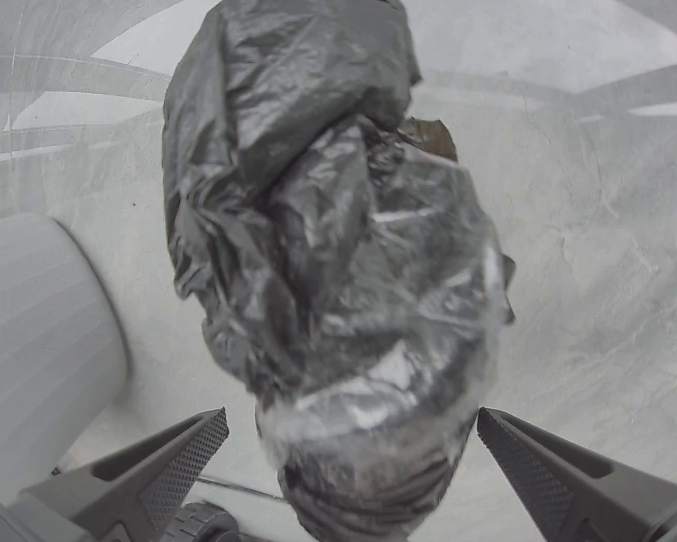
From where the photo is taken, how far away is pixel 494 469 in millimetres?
148

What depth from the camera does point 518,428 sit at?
65 millimetres

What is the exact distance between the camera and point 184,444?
6.2 centimetres

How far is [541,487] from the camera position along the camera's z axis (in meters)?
0.05

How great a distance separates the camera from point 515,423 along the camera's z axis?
6.9 centimetres
